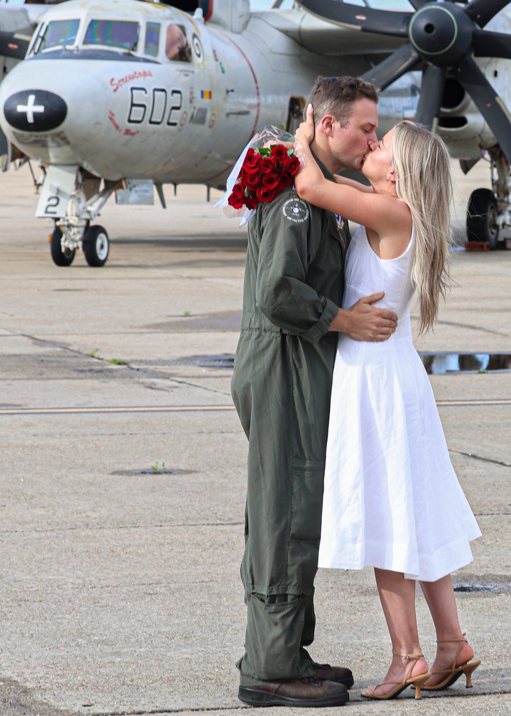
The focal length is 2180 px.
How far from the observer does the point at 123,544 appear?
10.0 m

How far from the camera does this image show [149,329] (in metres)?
25.0

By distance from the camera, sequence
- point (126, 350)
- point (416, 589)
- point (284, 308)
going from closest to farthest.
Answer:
point (284, 308) < point (416, 589) < point (126, 350)

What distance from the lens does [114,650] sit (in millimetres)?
7480

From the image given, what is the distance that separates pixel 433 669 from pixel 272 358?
3.73 ft

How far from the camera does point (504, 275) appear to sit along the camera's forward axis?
123ft

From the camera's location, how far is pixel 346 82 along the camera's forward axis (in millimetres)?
6719

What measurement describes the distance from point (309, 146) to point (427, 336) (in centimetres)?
1794

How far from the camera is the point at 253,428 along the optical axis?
673cm

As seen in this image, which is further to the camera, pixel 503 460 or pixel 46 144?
pixel 46 144

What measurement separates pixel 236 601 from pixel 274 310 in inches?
94.2

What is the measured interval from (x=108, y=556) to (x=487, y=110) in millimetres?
30108

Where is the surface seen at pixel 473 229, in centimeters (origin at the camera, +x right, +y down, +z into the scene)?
(482, -283, 4828)

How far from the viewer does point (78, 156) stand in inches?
1391

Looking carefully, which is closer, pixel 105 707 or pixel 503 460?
pixel 105 707

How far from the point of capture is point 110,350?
72.5 ft

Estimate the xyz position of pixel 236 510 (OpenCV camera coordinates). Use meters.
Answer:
(-0.10, 0.79, 11.27)

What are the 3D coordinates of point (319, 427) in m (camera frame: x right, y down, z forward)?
(0.20, 0.21, 6.66)

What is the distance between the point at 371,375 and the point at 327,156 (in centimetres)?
73

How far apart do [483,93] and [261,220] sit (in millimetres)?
33236

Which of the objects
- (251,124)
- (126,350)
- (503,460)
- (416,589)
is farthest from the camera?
(251,124)

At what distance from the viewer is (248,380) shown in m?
6.75
